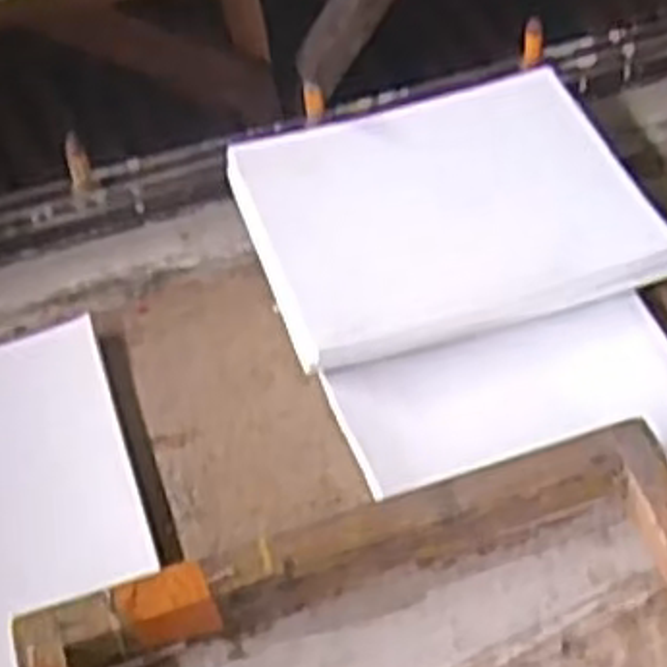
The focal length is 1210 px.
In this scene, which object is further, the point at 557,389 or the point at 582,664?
the point at 557,389

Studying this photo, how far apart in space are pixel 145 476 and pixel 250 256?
0.195 meters

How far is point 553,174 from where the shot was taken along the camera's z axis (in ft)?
2.904

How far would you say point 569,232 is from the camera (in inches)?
33.76

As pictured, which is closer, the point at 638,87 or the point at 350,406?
the point at 350,406

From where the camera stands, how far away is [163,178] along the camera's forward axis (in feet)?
3.034

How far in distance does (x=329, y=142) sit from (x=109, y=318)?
20.6cm

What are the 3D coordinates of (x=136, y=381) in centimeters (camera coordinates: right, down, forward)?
(-13.5, 3.4, 83.8)

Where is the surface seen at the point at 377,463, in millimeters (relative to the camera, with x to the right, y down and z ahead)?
(29, 83, 773)

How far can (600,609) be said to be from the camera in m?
0.708

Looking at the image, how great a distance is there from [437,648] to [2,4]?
0.739m

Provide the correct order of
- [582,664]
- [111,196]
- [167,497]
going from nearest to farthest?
[582,664]
[167,497]
[111,196]

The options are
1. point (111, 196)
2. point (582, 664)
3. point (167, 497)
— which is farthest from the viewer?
point (111, 196)

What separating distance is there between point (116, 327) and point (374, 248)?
19.0 cm

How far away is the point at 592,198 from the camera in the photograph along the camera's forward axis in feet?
2.853

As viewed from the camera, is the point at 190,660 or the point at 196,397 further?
the point at 196,397

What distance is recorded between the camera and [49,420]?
2.608 ft

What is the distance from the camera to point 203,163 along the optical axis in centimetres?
92.7

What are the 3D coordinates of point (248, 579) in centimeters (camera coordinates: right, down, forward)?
(-4.9, 14.0, 68.5)

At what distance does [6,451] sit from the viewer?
0.780 metres

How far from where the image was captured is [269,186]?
89.3cm

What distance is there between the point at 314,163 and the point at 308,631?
35.3cm

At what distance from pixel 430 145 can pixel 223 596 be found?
1.261ft
